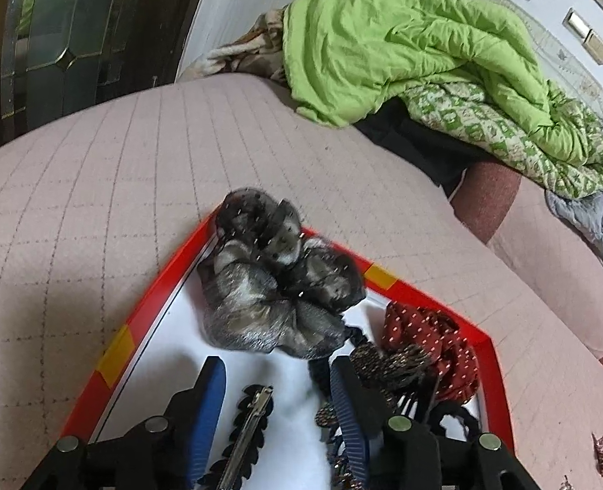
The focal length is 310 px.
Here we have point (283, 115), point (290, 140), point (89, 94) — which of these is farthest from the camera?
point (89, 94)

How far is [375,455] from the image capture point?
0.212ft

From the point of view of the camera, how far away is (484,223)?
56.3 centimetres

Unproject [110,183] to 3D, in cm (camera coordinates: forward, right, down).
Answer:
(21.0, -15.0, -5.4)

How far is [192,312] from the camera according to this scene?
0.515ft

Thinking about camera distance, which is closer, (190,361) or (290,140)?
(190,361)

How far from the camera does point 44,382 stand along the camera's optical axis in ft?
0.31

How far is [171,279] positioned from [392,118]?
553 millimetres

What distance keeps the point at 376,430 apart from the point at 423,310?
159 mm

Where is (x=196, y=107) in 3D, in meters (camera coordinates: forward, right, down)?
(0.384, -0.141, -0.196)

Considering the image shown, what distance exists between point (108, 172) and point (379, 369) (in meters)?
0.25

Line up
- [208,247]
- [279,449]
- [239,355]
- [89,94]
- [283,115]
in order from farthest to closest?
[89,94]
[283,115]
[208,247]
[239,355]
[279,449]

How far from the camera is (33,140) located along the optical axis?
21.7 cm

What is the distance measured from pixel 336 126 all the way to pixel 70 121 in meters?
0.41

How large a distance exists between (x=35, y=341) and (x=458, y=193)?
700 millimetres

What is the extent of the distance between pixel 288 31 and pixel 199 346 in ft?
1.91

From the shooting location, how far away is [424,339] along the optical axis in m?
0.18

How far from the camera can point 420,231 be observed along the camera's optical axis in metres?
0.39

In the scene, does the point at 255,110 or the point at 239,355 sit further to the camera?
the point at 255,110

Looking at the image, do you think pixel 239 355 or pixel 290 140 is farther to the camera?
pixel 290 140

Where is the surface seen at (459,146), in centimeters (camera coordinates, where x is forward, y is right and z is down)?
(55.3, 32.2, -20.9)

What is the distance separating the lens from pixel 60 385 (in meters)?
0.10

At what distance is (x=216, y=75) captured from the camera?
568 millimetres
